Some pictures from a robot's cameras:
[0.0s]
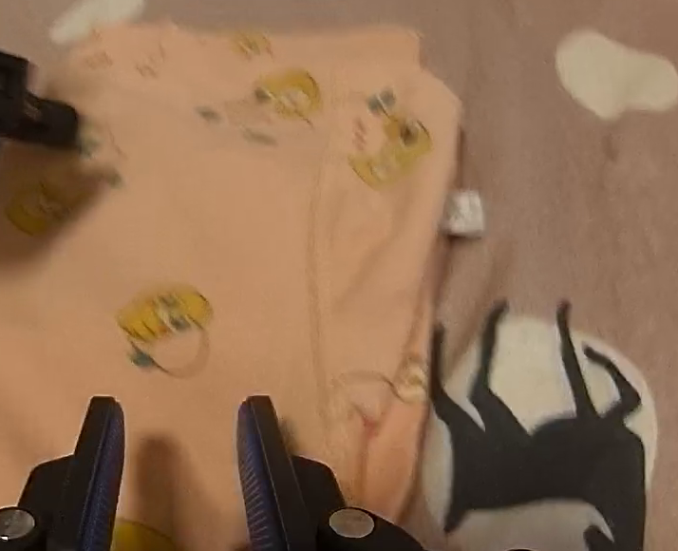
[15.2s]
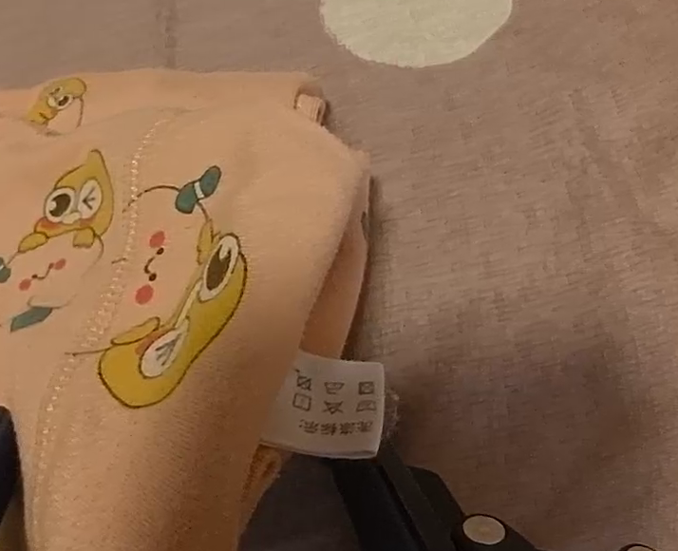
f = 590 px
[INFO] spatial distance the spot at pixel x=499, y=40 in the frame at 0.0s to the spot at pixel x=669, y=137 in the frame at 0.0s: 0.10 metres
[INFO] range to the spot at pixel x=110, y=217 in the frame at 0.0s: 0.18 metres
